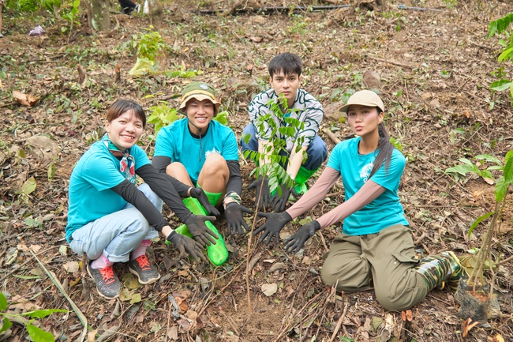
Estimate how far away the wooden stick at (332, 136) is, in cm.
457.4
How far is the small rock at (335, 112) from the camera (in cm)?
491.8
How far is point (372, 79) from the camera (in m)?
5.35
